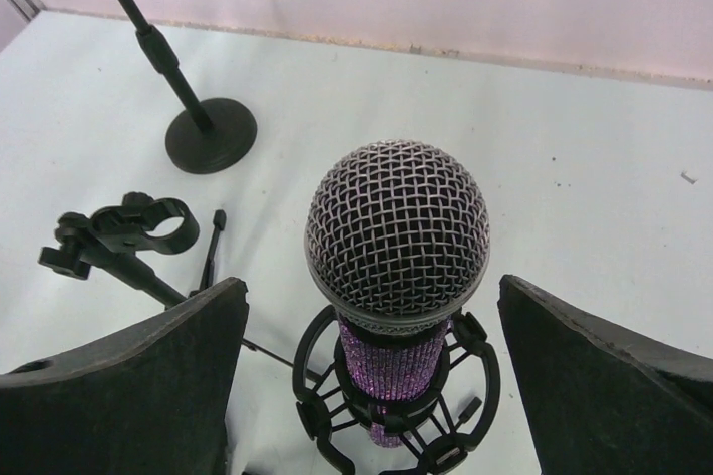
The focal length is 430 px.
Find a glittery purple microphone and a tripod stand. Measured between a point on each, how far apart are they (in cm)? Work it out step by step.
Glittery purple microphone: at (397, 214), depth ≈ 10.3 cm
Tripod stand: at (102, 240), depth ≈ 24.3 cm
Offset in the image plane ≈ 16.0 cm
Depth offset = 24.3 - 10.3 = 14.0 cm
Distance = sqrt(offset in the image plane^2 + depth offset^2) = sqrt(16.0^2 + 14.0^2) = 21.3 cm
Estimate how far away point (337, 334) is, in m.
0.393
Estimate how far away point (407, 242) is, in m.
0.102
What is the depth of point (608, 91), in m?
0.496
